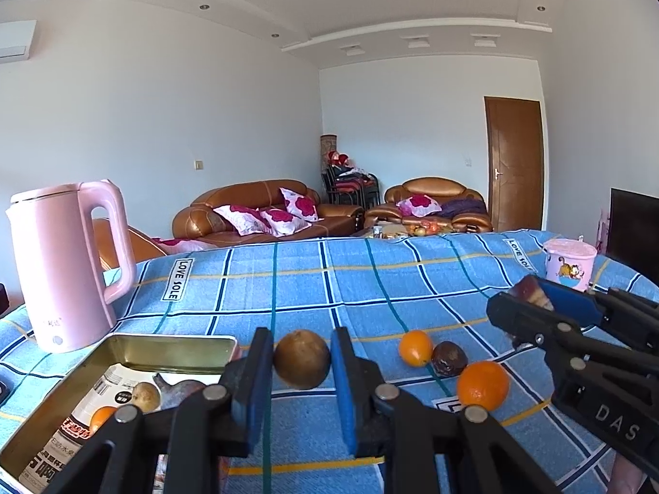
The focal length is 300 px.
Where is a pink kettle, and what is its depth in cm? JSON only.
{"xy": [67, 294], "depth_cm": 28.9}
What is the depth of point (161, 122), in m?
2.226
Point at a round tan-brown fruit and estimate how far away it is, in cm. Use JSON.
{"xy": [302, 357], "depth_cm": 11.8}
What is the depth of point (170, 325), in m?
0.359
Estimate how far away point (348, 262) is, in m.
0.460
